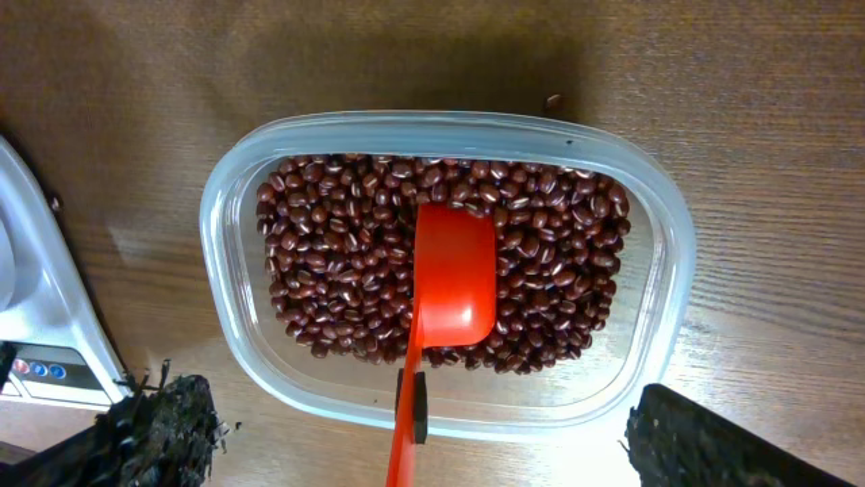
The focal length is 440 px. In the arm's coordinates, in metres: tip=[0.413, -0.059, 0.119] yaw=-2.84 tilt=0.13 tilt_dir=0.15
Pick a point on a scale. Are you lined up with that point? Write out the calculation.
Scale: at (68, 369)
Where the gripper would land: (453, 274)
Offset right in the picture ≈ -0.247 m
Offset up in the picture ≈ -0.117 m
Picture right, in the arm's axes = (cos(yaw), sin(yaw)) = (cos(-2.84), sin(-2.84)) = (-0.955, -0.297)
Picture up, in the arm's axes = (-sin(yaw), cos(yaw)) = (0.297, -0.955)
Move = offset right * picture right + offset up * picture up = -0.247 * (-0.955, -0.297) + (-0.117) * (0.297, -0.955) = (0.201, 0.185) m
Goal = tip + move = (0.413, -0.059) + (0.201, 0.185) = (0.614, 0.126) m
Distance to move = sqrt(0.201^2 + 0.185^2) = 0.273 m
Lined up (within 0.02 m)? 0.273 >= 0.02, so no
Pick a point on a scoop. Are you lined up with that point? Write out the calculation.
Scoop: at (454, 236)
Where the gripper would land: (453, 274)
Offset right in the picture ≈ 0.000 m
Offset up in the picture ≈ 0.010 m
Picture right, in the arm's axes = (cos(yaw), sin(yaw)) = (cos(-2.84), sin(-2.84)) = (-0.955, -0.297)
Picture up, in the arm's axes = (-sin(yaw), cos(yaw)) = (0.297, -0.955)
Move = offset right * picture right + offset up * picture up = 0.000 * (-0.955, -0.297) + 0.010 * (0.297, -0.955) = (0.003, -0.010) m
Goal = tip + move = (0.413, -0.059) + (0.003, -0.010) = (0.416, -0.069) m
Distance to move = sqrt(0.003^2 + (-0.010)^2) = 0.010 m
Lined up (within 0.02 m)? 0.010 < 0.02, so yes
